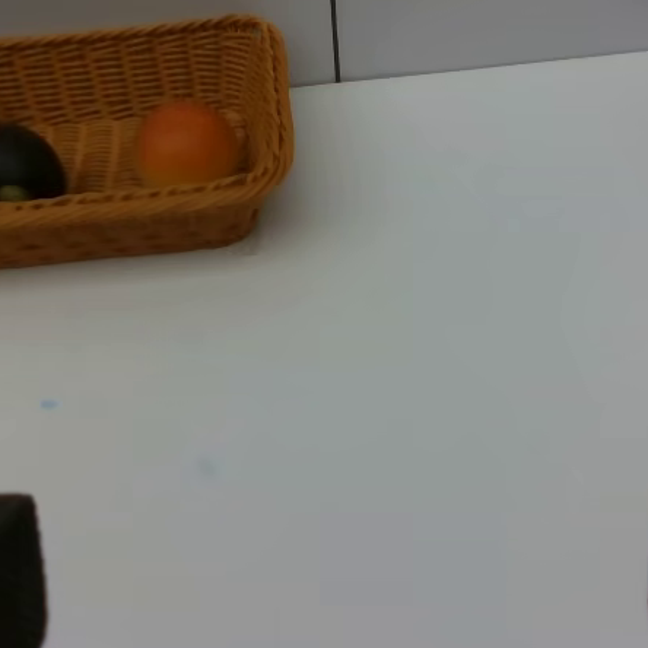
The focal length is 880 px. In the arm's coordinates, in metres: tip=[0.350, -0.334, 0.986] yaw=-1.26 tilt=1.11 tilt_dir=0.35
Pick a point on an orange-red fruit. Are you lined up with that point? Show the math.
Orange-red fruit: pixel (189, 145)
Going straight down, the gripper lands: below the picture
Error right in the picture ≈ -0.102 m
Error up in the picture ≈ 0.377 m
Picture right, in the arm's axes = (cos(yaw), sin(yaw)) = (cos(-1.26), sin(-1.26)) = (0.306, -0.952)
Picture up, in the arm's axes = (-sin(yaw), cos(yaw)) = (0.952, 0.306)
Move = error right * picture right + error up * picture up = -0.102 * (0.306, -0.952) + 0.377 * (0.952, 0.306) = (0.328, 0.212) m
Target = tip + move = (0.350, -0.334) + (0.328, 0.212) = (0.678, -0.122) m
Distance to move = sqrt(0.328^2 + 0.212^2) = 0.391 m
Lined up (within 0.02 m)? 0.391 >= 0.02, so no
